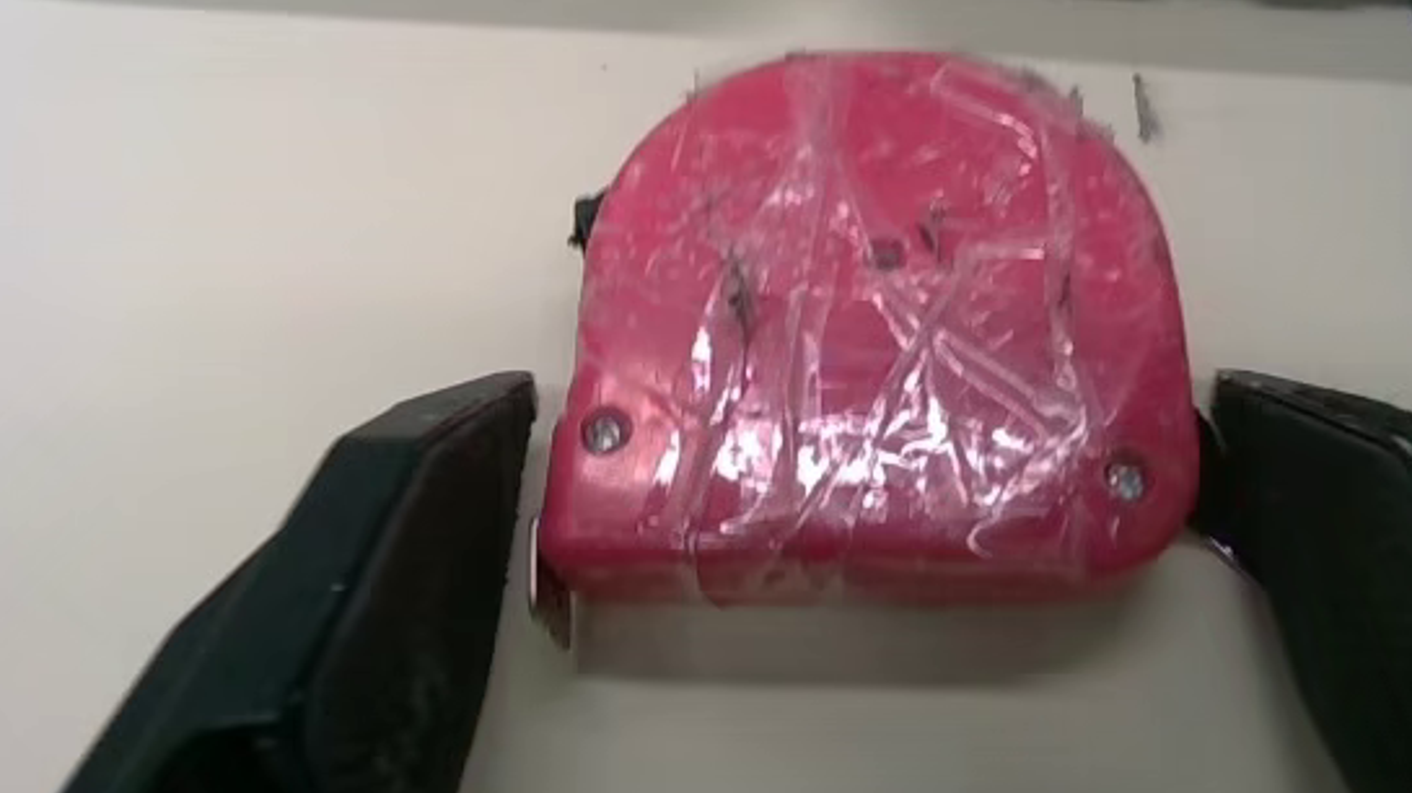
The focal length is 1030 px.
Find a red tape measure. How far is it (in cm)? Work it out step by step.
Position in the image: (864, 327)
Edge pixels: (579, 329), (1183, 324)
Span in the image = sqrt((1183 - 579)^2 + (329 - 324)^2) = 604 px
Real span: about 5.3 cm
Depth = focal length * real span / span in the image = 1030 * 5.3 / 604 = 9.0 cm
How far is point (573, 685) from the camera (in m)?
0.096
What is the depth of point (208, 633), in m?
0.061
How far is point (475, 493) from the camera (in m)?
0.087
